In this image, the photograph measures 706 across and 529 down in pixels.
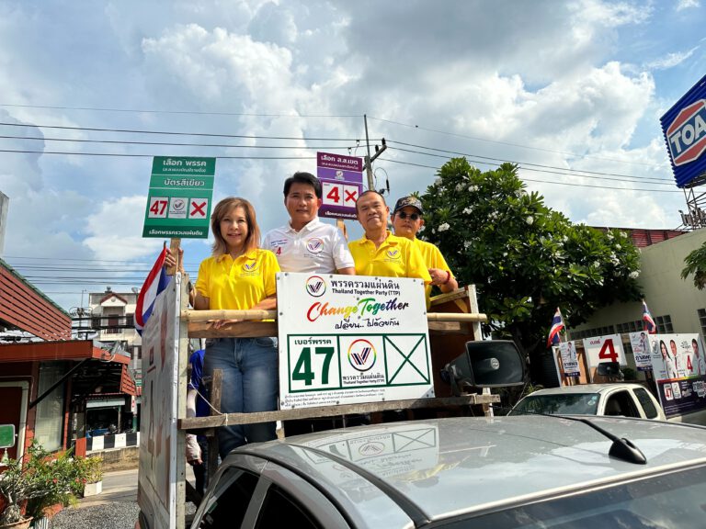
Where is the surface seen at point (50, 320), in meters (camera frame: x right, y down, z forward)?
(-7.90, 1.47, 12.86)

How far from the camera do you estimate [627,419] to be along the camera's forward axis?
1975 mm

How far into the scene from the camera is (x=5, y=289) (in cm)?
901

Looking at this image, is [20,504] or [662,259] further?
[662,259]

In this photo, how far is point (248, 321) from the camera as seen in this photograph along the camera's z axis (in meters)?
2.77

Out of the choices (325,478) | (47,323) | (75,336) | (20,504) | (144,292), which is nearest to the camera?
(325,478)

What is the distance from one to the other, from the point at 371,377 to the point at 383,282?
0.57m

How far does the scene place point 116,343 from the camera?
13352mm

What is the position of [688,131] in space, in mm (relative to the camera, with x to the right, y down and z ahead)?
(6928, -2746, 10195)

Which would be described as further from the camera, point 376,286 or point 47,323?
point 47,323

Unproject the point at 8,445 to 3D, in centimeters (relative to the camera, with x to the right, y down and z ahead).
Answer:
(-455, 240, 652)

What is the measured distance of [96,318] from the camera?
33781 millimetres

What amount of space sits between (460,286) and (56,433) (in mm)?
11730

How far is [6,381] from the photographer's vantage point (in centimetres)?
952

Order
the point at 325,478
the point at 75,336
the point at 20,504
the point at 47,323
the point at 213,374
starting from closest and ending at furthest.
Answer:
the point at 325,478 < the point at 213,374 < the point at 20,504 < the point at 47,323 < the point at 75,336

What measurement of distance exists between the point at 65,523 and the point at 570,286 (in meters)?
13.4

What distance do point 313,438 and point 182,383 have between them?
934 mm

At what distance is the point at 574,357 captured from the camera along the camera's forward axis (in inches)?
438

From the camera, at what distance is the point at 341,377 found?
272 centimetres

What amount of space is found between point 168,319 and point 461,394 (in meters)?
1.73

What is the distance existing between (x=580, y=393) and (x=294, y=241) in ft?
19.0

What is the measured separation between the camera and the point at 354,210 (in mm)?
7391

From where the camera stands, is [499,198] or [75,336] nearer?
[499,198]
